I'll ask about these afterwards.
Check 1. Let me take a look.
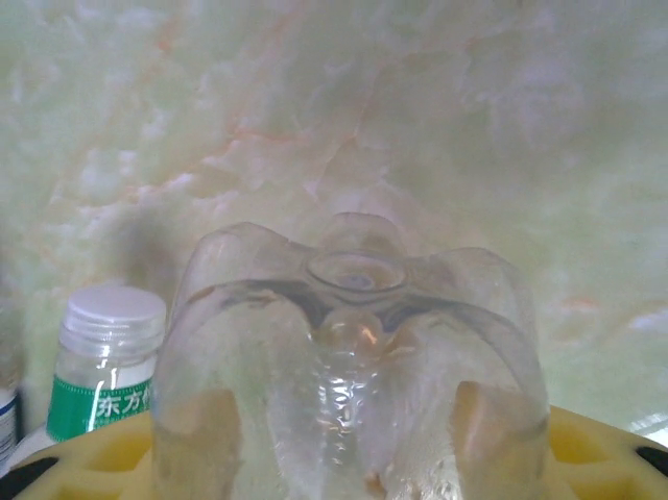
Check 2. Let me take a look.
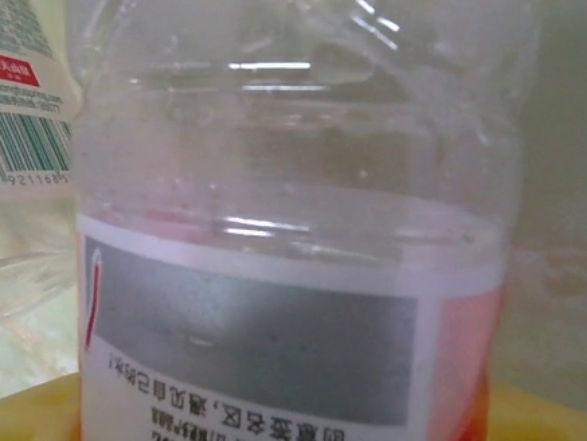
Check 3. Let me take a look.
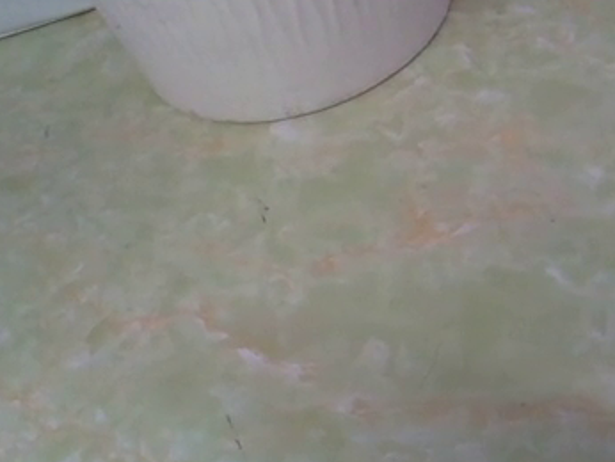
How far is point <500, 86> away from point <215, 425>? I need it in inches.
9.4
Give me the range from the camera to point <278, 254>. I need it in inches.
14.0
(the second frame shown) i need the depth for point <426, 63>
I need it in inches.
4.2
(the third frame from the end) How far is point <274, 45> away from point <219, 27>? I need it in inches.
1.2
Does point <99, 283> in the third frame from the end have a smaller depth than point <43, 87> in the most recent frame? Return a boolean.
true
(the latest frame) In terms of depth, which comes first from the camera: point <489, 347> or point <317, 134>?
point <489, 347>
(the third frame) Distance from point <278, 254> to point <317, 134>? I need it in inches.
3.4
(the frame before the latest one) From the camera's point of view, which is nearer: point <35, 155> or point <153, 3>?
point <35, 155>
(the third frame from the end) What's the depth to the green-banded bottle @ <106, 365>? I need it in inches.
6.3
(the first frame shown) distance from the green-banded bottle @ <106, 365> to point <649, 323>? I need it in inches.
8.0
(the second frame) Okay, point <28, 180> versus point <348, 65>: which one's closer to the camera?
point <28, 180>
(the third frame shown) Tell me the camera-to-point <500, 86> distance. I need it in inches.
15.2
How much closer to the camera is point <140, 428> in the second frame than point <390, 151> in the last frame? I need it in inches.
12.5
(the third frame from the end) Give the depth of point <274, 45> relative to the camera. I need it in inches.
6.9
